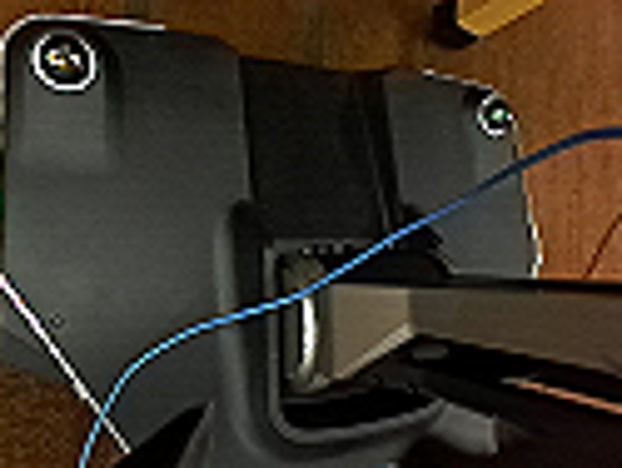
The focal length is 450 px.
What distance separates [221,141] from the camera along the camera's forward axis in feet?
1.484

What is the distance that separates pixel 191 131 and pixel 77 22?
14.3 centimetres

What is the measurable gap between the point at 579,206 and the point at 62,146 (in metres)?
1.218

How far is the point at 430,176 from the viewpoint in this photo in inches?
22.63

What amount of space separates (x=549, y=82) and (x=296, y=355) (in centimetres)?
110.6

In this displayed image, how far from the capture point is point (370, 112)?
58.1 centimetres

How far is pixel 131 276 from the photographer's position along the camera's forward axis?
39.4 cm

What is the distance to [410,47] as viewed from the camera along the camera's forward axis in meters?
0.966

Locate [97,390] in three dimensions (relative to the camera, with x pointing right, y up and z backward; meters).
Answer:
(-0.179, -0.131, -0.366)

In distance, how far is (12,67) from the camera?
379mm

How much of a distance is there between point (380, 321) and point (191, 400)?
186 mm

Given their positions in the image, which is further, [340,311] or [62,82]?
[62,82]

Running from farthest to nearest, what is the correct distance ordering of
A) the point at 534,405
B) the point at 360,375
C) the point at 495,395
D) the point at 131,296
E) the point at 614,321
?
the point at 131,296
the point at 360,375
the point at 495,395
the point at 534,405
the point at 614,321

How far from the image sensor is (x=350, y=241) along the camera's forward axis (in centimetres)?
52.7

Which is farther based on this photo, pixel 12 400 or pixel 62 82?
pixel 12 400

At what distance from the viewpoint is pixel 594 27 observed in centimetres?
127.1

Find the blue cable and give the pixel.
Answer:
(360, 256)

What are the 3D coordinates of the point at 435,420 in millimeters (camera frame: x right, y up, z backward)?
(129, -196, -484)
